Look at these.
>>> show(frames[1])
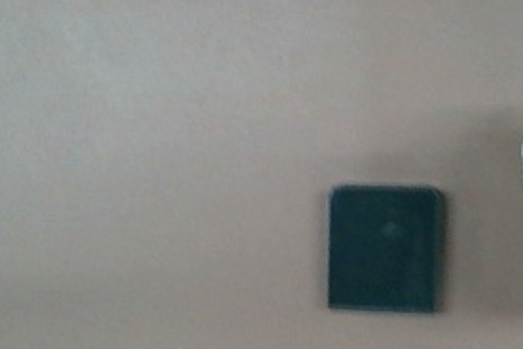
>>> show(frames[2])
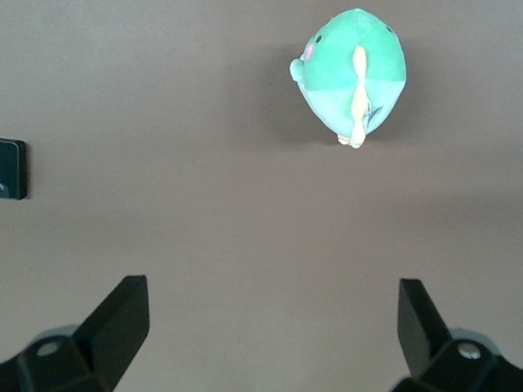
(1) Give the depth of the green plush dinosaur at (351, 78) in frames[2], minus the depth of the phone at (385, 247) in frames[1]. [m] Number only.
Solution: -0.083
